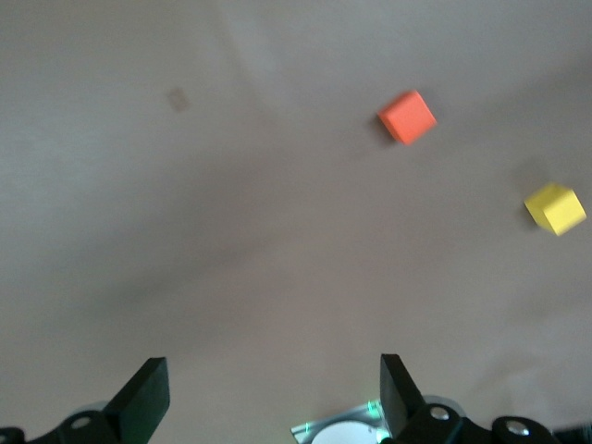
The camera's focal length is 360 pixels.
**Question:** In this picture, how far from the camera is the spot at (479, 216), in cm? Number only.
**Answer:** 57.0

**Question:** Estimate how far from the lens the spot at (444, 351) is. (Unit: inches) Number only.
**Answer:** 26.0

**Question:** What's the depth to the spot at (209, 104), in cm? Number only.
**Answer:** 48.9

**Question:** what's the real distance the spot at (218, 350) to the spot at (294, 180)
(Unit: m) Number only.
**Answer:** 0.332

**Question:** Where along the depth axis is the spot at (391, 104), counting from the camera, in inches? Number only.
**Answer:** 19.1

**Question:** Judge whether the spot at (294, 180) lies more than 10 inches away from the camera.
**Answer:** yes

